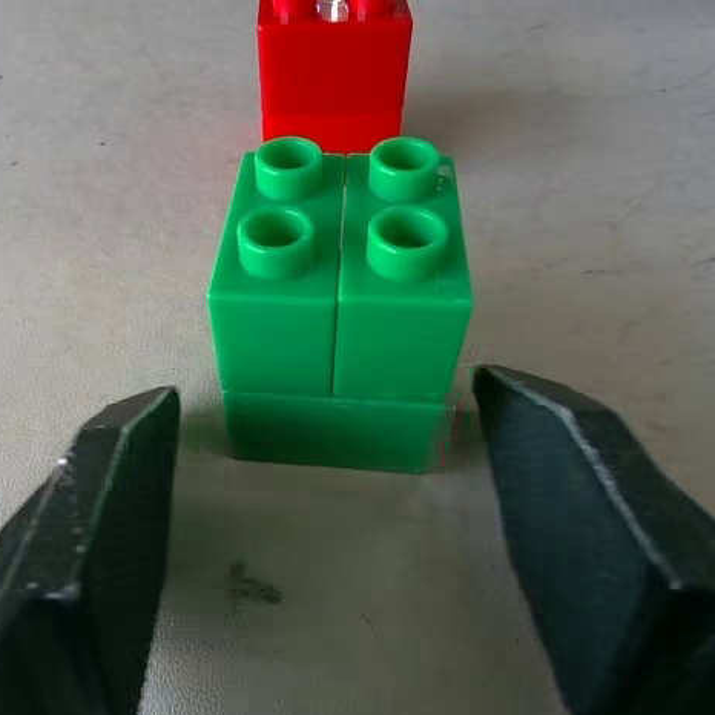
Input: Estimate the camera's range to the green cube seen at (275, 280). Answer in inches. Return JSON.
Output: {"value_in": 3.1}
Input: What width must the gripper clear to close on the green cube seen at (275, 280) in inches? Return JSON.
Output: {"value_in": 0.7}
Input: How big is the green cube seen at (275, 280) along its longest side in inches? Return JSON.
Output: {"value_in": 1.6}
